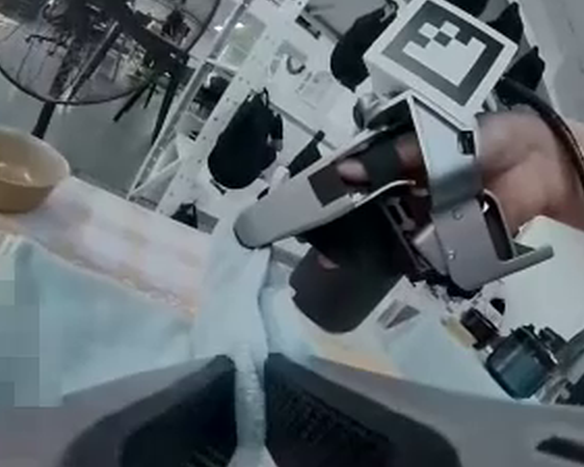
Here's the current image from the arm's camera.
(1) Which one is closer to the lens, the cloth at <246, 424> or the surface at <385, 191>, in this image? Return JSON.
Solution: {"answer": "cloth at <246, 424>"}
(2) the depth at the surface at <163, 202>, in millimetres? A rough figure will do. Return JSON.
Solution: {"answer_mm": 825}
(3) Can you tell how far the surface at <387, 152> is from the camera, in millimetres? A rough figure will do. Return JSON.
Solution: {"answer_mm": 162}
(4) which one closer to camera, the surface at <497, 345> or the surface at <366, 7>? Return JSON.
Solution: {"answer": "surface at <366, 7>"}
